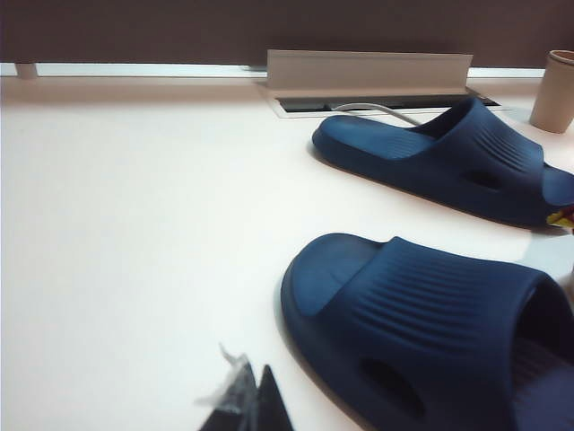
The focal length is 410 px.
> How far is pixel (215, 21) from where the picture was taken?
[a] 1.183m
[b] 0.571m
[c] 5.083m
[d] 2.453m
b
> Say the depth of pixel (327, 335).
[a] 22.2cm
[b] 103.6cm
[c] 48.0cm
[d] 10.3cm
a
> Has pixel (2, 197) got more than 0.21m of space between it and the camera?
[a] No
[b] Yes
b
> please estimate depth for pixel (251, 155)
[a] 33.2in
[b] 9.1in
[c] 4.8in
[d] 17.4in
d
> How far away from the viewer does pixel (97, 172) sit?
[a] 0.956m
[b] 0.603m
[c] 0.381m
c
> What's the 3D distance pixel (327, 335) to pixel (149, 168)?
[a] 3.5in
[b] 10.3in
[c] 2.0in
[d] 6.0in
b
